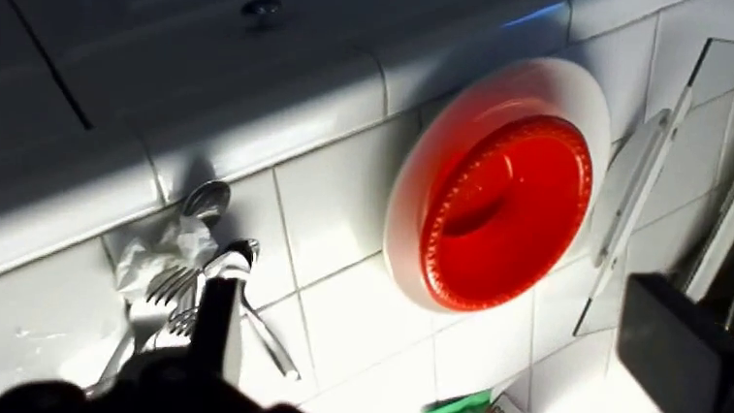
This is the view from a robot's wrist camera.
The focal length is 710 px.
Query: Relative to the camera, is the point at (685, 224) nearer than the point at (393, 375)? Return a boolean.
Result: False
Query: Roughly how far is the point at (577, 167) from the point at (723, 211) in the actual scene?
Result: Around 11.2 in
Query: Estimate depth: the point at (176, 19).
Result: Around 23.1 in
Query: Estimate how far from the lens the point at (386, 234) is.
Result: Around 19.3 in
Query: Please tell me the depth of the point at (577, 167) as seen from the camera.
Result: Around 20.1 in
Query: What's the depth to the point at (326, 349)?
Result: Around 21.4 in
